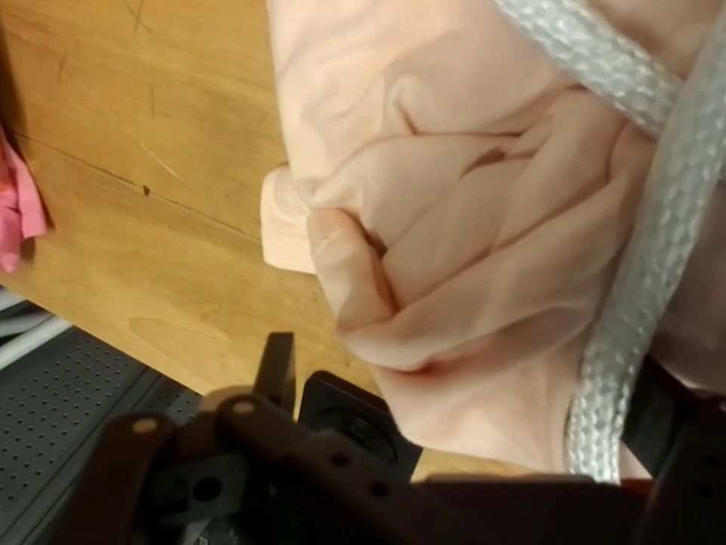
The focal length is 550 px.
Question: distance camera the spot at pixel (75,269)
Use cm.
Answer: 38.3

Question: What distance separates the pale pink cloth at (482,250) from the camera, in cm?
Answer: 16.0

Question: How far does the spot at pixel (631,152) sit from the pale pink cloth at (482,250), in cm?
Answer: 4.4

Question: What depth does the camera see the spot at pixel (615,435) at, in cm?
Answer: 14.4

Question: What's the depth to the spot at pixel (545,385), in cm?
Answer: 15.3

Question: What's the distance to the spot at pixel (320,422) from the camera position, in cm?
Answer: 32.9

